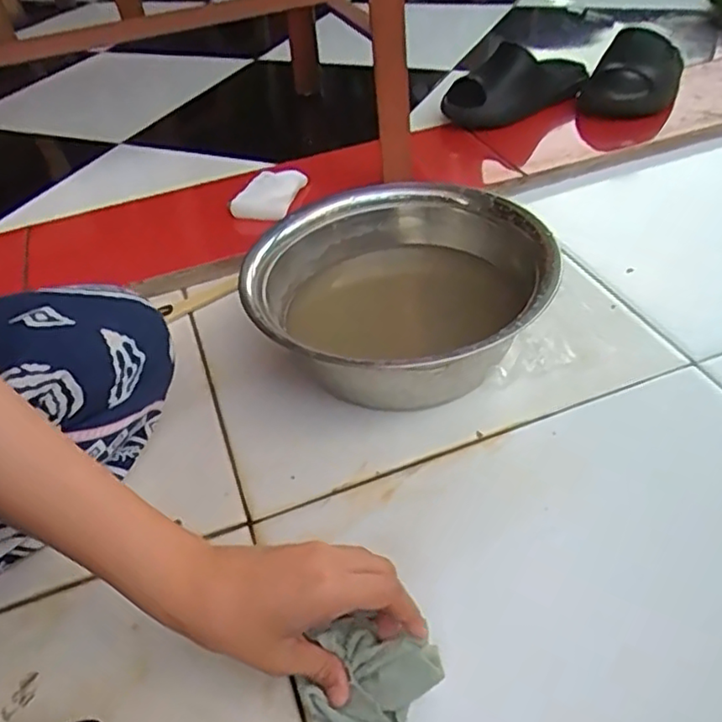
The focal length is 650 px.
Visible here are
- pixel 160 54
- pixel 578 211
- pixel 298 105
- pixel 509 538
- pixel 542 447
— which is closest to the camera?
pixel 509 538

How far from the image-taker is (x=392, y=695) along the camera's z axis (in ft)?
1.240

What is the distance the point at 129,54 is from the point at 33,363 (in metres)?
1.225

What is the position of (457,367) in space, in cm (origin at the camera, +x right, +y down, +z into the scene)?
(7.6, 0.5, 51.4)

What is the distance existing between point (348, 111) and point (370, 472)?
92.8 centimetres

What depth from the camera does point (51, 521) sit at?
323 millimetres

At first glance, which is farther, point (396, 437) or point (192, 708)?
point (396, 437)

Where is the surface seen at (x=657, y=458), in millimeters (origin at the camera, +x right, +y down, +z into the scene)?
(228, 75, 501)

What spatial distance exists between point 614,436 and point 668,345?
125mm

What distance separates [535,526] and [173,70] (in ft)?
4.195

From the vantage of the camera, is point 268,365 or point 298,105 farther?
point 298,105

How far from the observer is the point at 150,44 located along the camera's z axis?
1.437 m

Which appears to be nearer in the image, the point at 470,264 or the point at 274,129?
the point at 470,264

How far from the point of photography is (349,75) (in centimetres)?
121.1

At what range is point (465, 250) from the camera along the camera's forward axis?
2.144ft

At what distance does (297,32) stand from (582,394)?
75.1cm

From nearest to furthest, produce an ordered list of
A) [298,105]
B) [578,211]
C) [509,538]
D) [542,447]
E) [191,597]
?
1. [191,597]
2. [509,538]
3. [542,447]
4. [578,211]
5. [298,105]

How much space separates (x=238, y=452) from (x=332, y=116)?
0.959 metres

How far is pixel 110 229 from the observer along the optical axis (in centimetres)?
168.1

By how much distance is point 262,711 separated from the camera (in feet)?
1.279

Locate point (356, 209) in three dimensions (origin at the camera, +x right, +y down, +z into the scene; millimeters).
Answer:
(-5, -153, 659)

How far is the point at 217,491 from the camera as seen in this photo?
51.4 cm

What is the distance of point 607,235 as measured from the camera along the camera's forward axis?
1.135 meters
